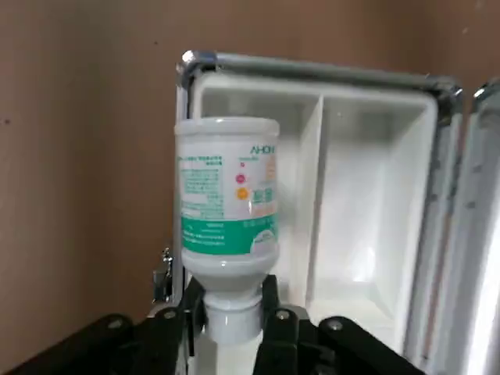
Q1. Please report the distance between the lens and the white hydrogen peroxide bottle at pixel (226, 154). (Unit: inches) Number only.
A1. 4.6

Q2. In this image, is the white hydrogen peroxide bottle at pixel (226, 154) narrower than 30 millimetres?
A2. No.

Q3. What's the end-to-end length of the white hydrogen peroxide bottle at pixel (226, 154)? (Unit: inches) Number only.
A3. 3.9

